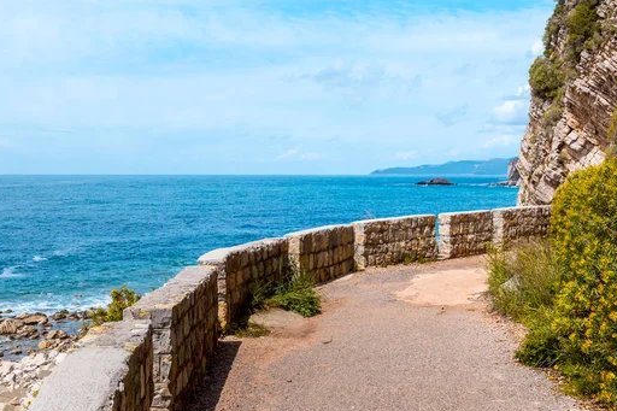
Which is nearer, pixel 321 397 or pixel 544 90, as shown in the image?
pixel 321 397

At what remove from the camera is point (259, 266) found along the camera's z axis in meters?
10.5

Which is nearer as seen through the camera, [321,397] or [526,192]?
[321,397]

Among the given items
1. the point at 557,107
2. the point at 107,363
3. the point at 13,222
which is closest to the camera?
the point at 107,363

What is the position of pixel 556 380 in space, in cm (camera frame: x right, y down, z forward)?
(280, 197, 726)

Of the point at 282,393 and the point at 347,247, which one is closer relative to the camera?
the point at 282,393

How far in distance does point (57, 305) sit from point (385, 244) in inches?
620

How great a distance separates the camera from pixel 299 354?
27.9 ft

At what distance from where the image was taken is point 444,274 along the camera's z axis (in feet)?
44.8

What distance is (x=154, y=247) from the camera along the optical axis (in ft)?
141

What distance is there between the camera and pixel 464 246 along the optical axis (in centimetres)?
1607

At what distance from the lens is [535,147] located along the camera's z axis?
27.7m

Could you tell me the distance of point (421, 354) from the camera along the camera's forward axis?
27.4 feet

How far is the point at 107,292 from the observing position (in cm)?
2776

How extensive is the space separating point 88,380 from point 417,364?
16.1ft

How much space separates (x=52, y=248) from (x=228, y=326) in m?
37.8

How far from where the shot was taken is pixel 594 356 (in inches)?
256

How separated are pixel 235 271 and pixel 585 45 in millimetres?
18900

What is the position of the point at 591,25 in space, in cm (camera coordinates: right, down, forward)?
(1034, -658, 2329)

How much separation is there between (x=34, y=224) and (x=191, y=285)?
57461 millimetres

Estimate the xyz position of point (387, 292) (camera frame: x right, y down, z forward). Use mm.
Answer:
(1514, 1665, 12251)

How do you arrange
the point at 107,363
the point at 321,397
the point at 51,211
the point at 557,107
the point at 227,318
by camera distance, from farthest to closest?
the point at 51,211, the point at 557,107, the point at 227,318, the point at 321,397, the point at 107,363

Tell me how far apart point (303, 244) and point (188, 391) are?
531 centimetres
